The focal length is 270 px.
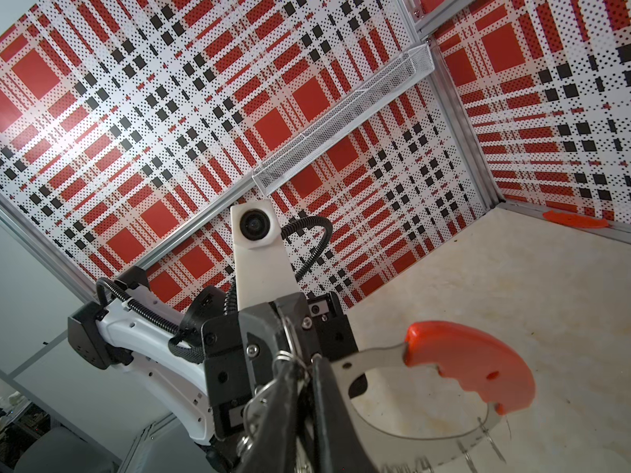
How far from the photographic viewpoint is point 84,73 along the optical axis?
1.863ft

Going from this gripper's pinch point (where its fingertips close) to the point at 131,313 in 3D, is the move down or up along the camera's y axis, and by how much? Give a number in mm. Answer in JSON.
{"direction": "down", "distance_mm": 42}

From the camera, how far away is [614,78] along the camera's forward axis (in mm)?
397

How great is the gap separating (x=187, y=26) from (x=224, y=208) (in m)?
0.390

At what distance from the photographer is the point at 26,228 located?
2.078ft

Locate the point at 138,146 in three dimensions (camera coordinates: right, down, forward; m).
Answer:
(-0.434, -0.206, 0.624)

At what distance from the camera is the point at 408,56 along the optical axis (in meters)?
0.606

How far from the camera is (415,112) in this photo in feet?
2.271

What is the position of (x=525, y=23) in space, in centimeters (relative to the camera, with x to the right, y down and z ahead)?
(34.4, -32.9, 44.4)

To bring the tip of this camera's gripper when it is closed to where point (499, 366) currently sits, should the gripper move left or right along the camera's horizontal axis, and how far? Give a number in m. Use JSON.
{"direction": "right", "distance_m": 0.087}

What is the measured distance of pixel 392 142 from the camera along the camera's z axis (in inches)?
27.80

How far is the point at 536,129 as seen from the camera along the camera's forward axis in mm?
550

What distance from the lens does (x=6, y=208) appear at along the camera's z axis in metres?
0.615

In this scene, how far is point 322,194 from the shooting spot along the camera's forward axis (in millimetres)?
719

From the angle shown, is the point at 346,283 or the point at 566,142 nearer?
the point at 566,142

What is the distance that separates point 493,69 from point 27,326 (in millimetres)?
1335

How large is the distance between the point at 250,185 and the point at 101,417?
904 millimetres

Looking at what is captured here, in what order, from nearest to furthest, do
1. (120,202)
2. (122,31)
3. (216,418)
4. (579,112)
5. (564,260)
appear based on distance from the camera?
(216,418) → (579,112) → (564,260) → (122,31) → (120,202)

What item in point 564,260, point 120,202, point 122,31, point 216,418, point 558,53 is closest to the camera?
point 216,418

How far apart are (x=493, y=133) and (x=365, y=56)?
1.155 ft

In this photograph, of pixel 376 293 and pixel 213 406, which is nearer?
pixel 213 406

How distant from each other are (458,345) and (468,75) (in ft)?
2.244

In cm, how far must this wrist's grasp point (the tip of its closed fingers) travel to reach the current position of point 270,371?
7.0

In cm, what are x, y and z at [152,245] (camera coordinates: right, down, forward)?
(-44.1, 2.2, 69.5)

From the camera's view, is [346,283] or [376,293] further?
[346,283]

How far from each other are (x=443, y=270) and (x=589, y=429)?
0.356 m

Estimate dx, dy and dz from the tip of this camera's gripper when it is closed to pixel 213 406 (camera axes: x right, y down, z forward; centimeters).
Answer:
(-6.0, 5.2, 7.2)
